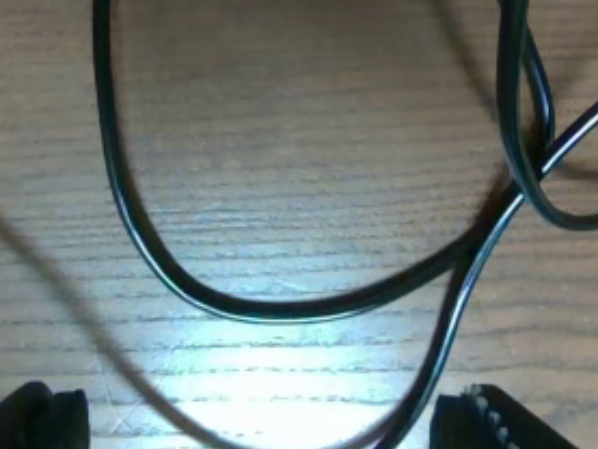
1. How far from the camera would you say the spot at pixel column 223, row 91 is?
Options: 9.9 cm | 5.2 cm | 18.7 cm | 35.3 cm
18.7 cm
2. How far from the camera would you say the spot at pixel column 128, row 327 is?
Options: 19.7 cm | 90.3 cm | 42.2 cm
19.7 cm
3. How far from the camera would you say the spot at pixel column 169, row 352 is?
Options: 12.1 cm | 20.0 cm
20.0 cm
